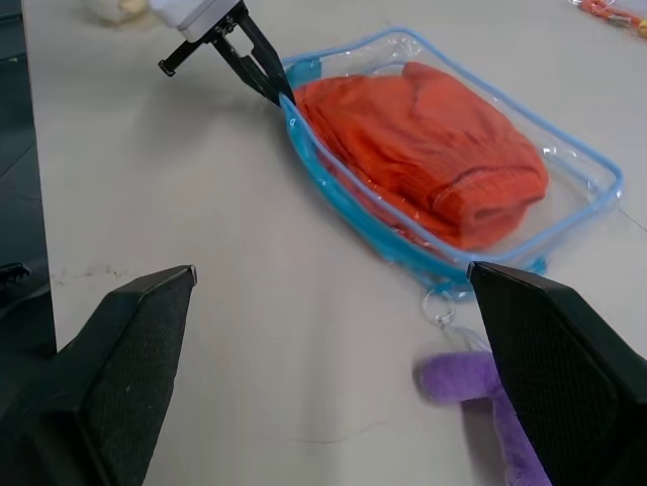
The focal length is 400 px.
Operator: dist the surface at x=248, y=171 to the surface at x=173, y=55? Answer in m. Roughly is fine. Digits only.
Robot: 0.10
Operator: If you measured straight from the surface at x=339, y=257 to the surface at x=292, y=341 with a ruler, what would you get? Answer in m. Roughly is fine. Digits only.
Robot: 0.06
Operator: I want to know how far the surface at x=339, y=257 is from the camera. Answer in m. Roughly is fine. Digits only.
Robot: 0.25
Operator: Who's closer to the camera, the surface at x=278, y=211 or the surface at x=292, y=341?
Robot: surface at x=292, y=341
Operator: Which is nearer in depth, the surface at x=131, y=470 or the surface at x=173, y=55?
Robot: surface at x=131, y=470
